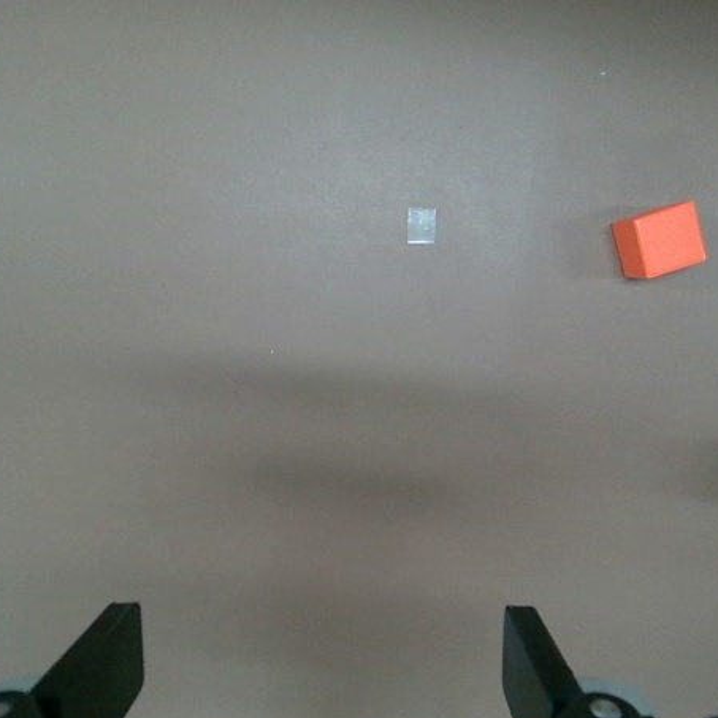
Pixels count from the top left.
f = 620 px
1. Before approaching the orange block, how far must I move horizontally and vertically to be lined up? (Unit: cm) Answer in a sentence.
The offset is 24.5 cm to the right and 14.9 cm up.
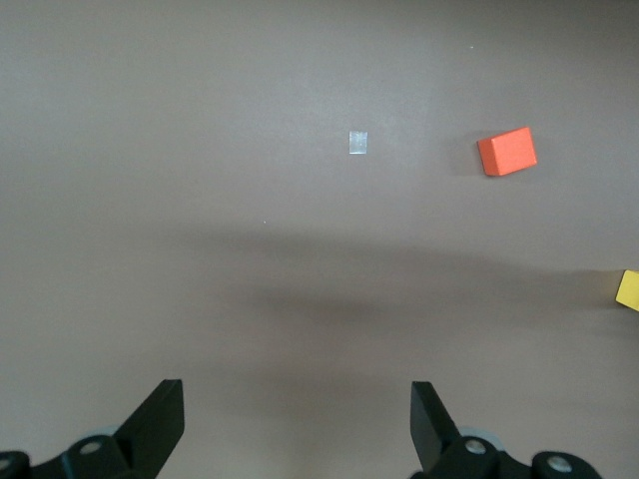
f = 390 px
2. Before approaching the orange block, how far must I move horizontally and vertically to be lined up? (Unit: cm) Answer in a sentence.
The offset is 24.2 cm to the right and 14.9 cm up.
